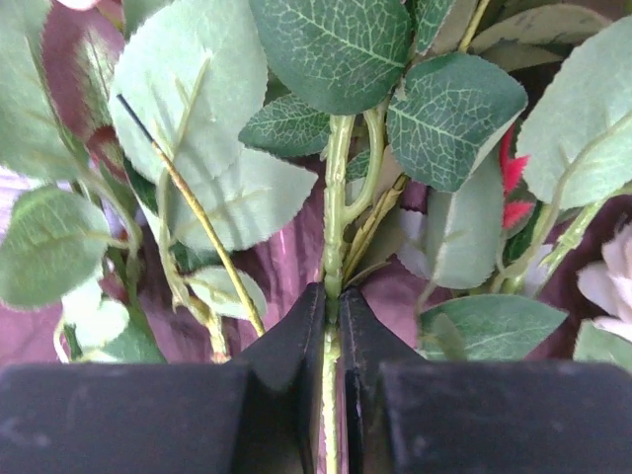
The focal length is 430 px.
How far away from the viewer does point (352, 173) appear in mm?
116

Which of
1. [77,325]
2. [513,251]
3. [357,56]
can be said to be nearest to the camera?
[357,56]

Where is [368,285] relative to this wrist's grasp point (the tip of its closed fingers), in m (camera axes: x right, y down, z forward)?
(0.011, -0.005, -0.020)

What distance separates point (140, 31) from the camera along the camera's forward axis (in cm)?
9.4

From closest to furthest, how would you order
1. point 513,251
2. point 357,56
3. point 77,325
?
point 357,56, point 513,251, point 77,325

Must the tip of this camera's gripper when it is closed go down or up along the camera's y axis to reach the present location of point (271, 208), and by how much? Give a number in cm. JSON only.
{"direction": "up", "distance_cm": 2.8}

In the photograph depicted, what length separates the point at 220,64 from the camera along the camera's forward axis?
0.098 m

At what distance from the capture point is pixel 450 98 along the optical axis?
0.297 ft

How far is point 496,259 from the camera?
111 millimetres

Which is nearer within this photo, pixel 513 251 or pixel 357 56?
pixel 357 56

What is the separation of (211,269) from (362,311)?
2.07 inches

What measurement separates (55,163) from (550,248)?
0.133 metres

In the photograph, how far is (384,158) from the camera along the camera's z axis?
0.365ft

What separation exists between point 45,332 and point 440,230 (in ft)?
0.620

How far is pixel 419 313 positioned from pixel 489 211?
0.115 feet

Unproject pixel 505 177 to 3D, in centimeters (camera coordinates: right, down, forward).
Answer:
(4.6, -1.4, 10.1)

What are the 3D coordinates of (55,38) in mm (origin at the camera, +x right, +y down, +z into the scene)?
(-57, -43, 96)

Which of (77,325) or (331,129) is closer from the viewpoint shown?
(331,129)

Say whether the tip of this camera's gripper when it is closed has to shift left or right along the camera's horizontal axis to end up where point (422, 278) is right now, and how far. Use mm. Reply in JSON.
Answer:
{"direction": "right", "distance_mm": 25}

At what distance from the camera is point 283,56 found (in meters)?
0.090

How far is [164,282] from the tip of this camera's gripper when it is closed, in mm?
64

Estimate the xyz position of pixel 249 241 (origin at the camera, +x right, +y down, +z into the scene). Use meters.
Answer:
(-0.019, 0.001, 0.127)

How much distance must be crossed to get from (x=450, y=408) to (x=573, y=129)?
3.29 inches

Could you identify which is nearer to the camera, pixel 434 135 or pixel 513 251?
pixel 434 135

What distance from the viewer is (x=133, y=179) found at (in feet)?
0.369

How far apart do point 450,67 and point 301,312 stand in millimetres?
69

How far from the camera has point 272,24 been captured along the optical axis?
8.7 centimetres
